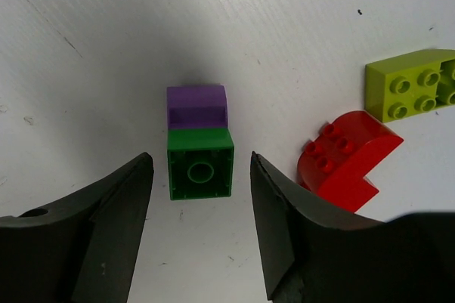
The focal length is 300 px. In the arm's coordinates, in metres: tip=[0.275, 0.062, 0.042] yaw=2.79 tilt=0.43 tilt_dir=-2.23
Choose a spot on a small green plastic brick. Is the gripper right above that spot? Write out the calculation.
Small green plastic brick: at (410, 84)
Going straight down, the gripper lands at: (200, 159)
Gap right in the picture ≈ 0.115 m
Gap up in the picture ≈ 0.030 m
Picture right, in the arm's axes = (cos(yaw), sin(yaw)) = (cos(2.79), sin(2.79)) = (-0.939, 0.344)
Picture up, in the arm's axes = (-sin(yaw), cos(yaw)) = (-0.344, -0.939)
Move = gap right · picture right + gap up · picture up = 0.115 · (-0.939, 0.344) + 0.030 · (-0.344, -0.939) = (-0.118, 0.011) m
New position = tip + move = (0.275, 0.062) + (-0.118, 0.011) = (0.157, 0.073) m
Distance to move = √((-0.118)² + 0.011²) = 0.119 m
Lined up (within 0.02 m)? 0.119 ≥ 0.02, so no
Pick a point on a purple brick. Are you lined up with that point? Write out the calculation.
Purple brick: at (195, 106)
Going straight down, the gripper lands at: (200, 159)
Gap right in the picture ≈ -0.002 m
Gap up in the picture ≈ 0.023 m
Picture right, in the arm's axes = (cos(yaw), sin(yaw)) = (cos(2.79), sin(2.79)) = (-0.939, 0.344)
Picture up, in the arm's axes = (-sin(yaw), cos(yaw)) = (-0.344, -0.939)
Move = gap right · picture right + gap up · picture up = -0.002 · (-0.939, 0.344) + 0.023 · (-0.344, -0.939) = (-0.006, -0.022) m
New position = tip + move = (0.275, 0.062) + (-0.006, -0.022) = (0.269, 0.040) m
Distance to move = √((-0.006)² + (-0.022)²) = 0.023 m
Lined up (within 0.02 m)? 0.023 ≥ 0.02, so no
